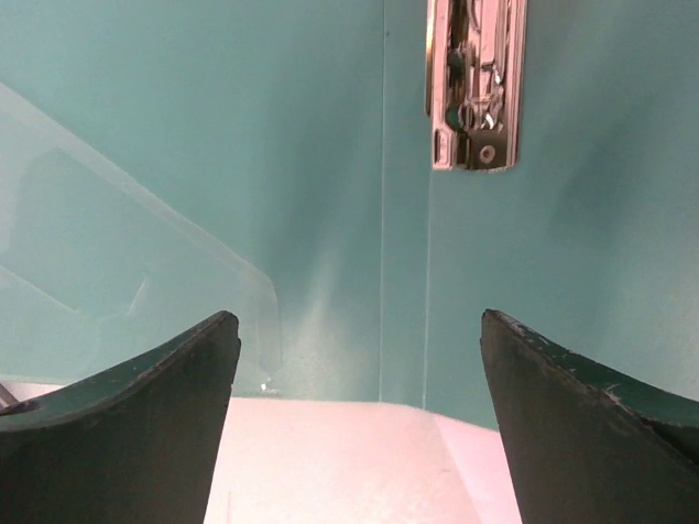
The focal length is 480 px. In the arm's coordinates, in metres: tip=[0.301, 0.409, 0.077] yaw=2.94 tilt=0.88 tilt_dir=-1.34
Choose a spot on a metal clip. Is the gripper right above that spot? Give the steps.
Metal clip: at (474, 46)
Going straight down, the gripper lands at: (422, 292)
Error right in the picture ≈ 0.024 m
Error up in the picture ≈ 0.093 m
Picture right, in the arm's axes = (cos(yaw), sin(yaw)) = (cos(2.94), sin(2.94)) = (-0.980, 0.200)
Picture up, in the arm's axes = (-sin(yaw), cos(yaw)) = (-0.200, -0.980)
Move = error right · picture right + error up · picture up = 0.024 · (-0.980, 0.200) + 0.093 · (-0.200, -0.980) = (-0.042, -0.086) m
Target = tip + move = (0.301, 0.409) + (-0.042, -0.086) = (0.259, 0.323) m
Distance to move = √((-0.042)² + (-0.086)²) = 0.096 m
Lined up (within 0.02 m)? 0.096 ≥ 0.02, so no
